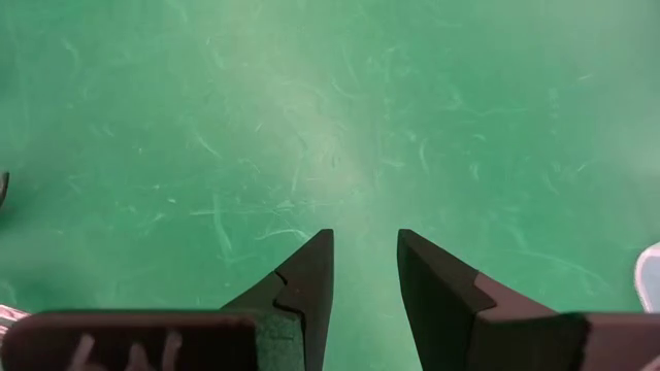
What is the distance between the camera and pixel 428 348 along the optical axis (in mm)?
79

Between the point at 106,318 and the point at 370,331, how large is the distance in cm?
19.4

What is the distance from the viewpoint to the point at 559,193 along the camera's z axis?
243 millimetres

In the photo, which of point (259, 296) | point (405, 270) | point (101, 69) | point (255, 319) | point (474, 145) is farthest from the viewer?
point (474, 145)

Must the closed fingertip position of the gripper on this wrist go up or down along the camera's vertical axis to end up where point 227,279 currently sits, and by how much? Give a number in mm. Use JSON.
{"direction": "down", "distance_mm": 36}

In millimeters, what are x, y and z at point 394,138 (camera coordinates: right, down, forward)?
(39, -32, 222)

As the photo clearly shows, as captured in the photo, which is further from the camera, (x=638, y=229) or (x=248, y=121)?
(x=638, y=229)

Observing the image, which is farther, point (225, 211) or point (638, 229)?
point (638, 229)

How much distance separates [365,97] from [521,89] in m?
0.120

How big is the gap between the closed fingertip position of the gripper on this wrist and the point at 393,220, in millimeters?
111

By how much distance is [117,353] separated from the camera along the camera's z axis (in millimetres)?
35

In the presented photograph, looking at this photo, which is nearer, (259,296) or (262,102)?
(259,296)

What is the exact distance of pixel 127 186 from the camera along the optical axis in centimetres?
18.8

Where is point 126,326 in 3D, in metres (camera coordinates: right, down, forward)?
(-0.021, 0.014, 0.034)

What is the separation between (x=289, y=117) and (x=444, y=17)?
136 mm

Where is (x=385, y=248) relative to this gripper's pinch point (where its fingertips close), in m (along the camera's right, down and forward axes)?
(0.021, 0.021, 0.105)

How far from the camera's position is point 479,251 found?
0.227m

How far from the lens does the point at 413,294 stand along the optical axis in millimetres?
88

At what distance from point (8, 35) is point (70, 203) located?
9.9 centimetres

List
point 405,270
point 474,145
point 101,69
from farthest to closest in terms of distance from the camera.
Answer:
point 474,145
point 101,69
point 405,270

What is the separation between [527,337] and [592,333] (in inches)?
0.43

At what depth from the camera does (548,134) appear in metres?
0.246

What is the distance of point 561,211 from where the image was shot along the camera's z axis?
9.53 inches

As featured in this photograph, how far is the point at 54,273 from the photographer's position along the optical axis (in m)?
0.177

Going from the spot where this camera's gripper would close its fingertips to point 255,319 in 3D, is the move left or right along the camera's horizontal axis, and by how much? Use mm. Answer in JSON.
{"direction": "left", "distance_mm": 19}

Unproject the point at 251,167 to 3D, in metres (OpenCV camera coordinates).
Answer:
(-0.051, -0.012, 0.202)

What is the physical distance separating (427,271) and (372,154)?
0.146 meters
